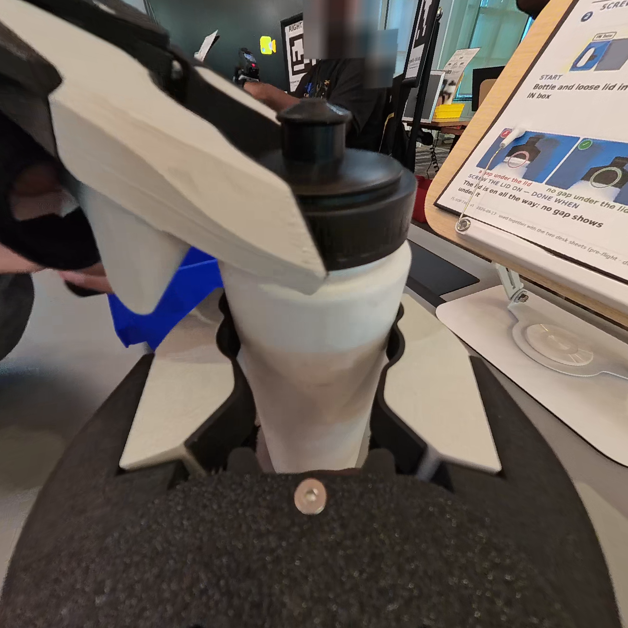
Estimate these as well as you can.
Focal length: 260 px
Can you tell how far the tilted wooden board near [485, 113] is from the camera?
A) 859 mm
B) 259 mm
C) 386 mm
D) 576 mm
B
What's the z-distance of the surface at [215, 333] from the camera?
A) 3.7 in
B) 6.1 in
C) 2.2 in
A
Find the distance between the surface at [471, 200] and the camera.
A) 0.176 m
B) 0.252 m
B
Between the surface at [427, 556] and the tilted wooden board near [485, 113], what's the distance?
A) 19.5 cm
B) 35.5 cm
B
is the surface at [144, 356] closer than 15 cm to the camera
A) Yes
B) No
A
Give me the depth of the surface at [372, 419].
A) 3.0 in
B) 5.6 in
A
